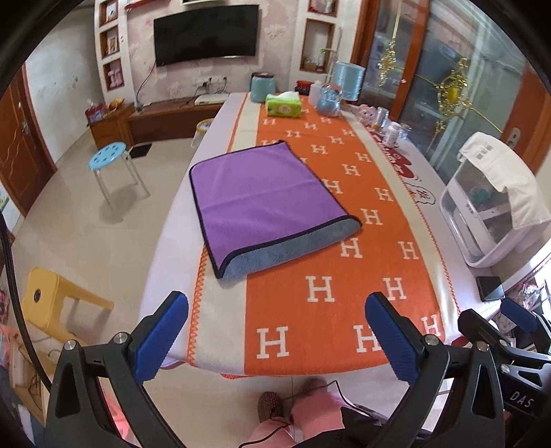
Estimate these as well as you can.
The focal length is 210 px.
For this image, determine the depth of the point at (427, 329). Report lengths in millimeters. 292
Kindly provide the distance between the point at (167, 332) and the point at (170, 157). Report lengths in millimeters. 2141
Please identify which of the point at (167, 332) and the point at (322, 305) is nearest the camera. point at (167, 332)
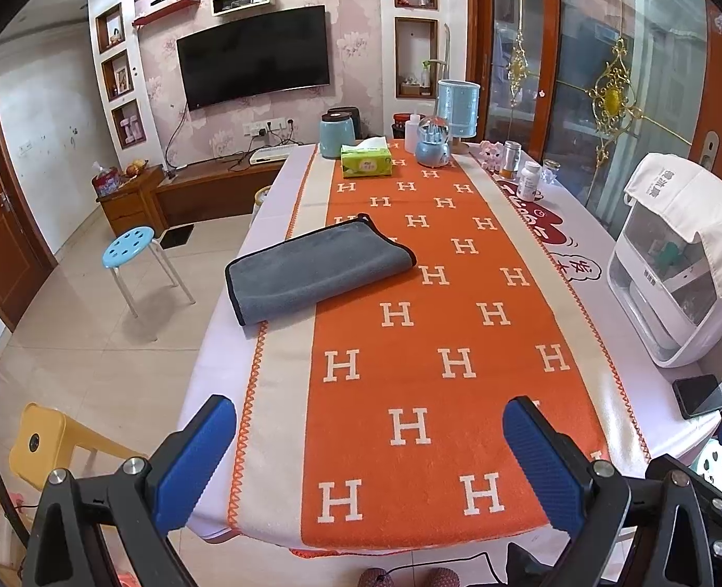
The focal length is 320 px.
For this image, determine the depth of the point at (633, 397). Report lengths in millimeters. 329
Kindly provide the distance between the point at (153, 92) and the point at (567, 99). Report lengths in millimeters. 2763
Please identify which of the point at (408, 559) and the point at (362, 43) is nearest the camera. point at (408, 559)
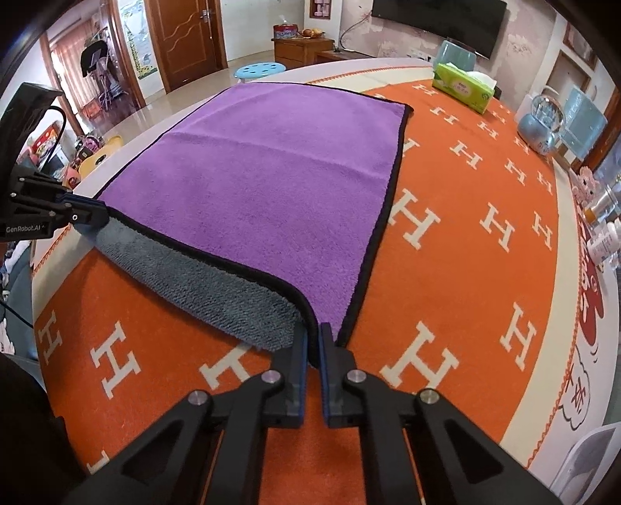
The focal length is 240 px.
For this image, determine the depth of the point at (113, 279). Report lengths in millimeters. 153
Kindly provide the distance between the point at (325, 98) and the point at (113, 279). Report lengths in millimeters. 332
Please identify which of the point at (147, 108) and the point at (420, 100) is nearest the camera. point at (420, 100)
